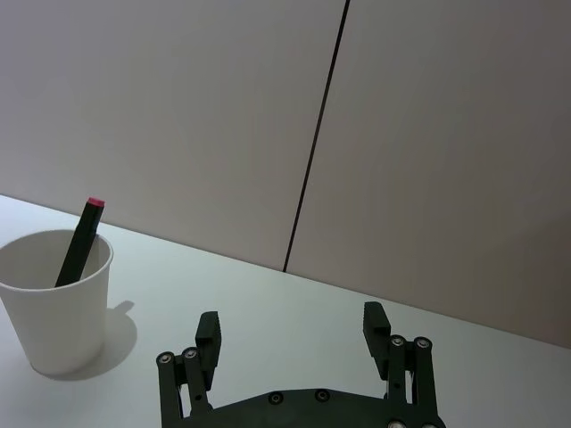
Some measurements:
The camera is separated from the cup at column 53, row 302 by 0.274 m.
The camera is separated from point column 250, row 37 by 0.385 m.
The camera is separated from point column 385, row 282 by 0.497 m.
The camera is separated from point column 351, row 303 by 0.495 m.
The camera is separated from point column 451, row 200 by 0.421 m.
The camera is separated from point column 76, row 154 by 0.505 m.
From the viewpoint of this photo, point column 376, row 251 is 0.476 m away.
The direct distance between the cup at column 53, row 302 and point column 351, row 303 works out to 0.358 m.
